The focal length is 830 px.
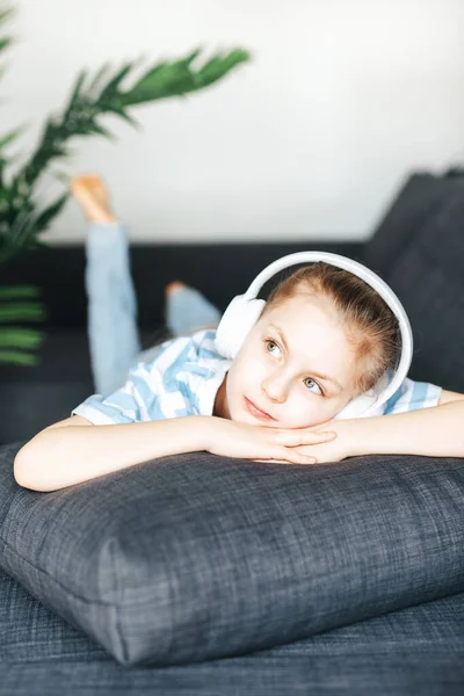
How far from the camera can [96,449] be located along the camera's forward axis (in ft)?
3.49

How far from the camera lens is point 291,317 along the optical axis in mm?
1166

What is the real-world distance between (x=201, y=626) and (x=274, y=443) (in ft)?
0.99

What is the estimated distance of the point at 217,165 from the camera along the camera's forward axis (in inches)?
110

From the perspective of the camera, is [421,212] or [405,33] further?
[405,33]

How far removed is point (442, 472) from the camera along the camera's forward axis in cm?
108

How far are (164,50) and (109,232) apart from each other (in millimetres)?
1062

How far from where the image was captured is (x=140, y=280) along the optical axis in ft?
8.50

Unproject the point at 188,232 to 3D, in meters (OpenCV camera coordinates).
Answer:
(-0.15, -0.40, 2.86)

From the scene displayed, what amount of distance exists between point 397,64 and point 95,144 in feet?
3.33

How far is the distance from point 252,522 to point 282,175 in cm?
202

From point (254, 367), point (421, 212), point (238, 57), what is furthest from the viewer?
point (421, 212)

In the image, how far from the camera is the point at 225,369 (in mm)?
1331

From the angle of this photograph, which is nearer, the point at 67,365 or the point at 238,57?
the point at 238,57

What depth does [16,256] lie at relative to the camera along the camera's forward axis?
252 cm

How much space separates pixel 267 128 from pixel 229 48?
278 millimetres

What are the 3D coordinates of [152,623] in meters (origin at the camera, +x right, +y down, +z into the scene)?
(-0.08, 0.28, 0.84)

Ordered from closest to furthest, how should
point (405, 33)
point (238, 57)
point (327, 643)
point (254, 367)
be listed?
point (327, 643) → point (254, 367) → point (238, 57) → point (405, 33)

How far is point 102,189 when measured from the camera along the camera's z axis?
6.55ft

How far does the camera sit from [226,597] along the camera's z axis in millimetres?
870

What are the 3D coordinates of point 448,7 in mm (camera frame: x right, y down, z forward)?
(675, -1062, 2596)

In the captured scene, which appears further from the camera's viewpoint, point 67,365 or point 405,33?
point 405,33

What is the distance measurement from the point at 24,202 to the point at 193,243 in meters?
0.74
